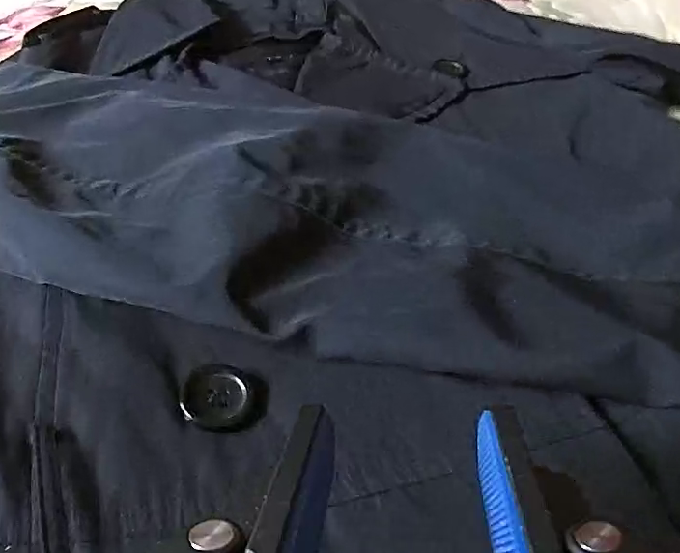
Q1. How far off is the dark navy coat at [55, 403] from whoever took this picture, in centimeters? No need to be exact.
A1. 18 centimeters

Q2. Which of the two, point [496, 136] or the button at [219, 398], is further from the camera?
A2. Point [496, 136]

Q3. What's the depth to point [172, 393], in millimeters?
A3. 183 millimeters

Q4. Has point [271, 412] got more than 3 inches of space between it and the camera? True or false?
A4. True

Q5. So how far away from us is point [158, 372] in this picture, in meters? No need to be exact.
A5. 0.19 meters

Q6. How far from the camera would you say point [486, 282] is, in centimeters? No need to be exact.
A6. 21 centimeters

